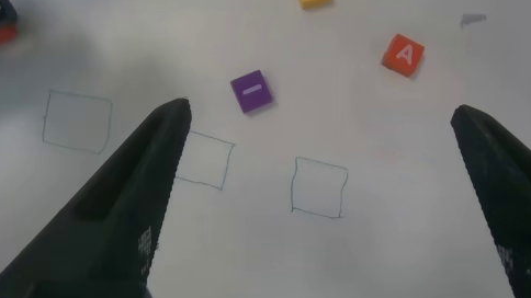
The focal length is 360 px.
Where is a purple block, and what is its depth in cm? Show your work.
Location: (250, 90)
Edges: (245, 76), (258, 106)
Size in the image = √((258 − 245)² + (106 − 76)²) = 33 px
Real size ≈ 3.0 cm
Distance from the camera = focal length × real size / size in the image = 360 × 3.0 / 33 = 32.7 cm
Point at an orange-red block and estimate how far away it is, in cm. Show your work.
Location: (402, 58)
Edges: (388, 48), (419, 63)
Size in the image = √((419 − 388)² + (63 − 48)²) = 34 px
Real size ≈ 3.2 cm
Distance from the camera = focal length × real size / size in the image = 360 × 3.2 / 34 = 33.9 cm
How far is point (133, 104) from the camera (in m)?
0.328
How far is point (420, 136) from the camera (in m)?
0.346
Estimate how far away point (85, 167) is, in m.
0.318
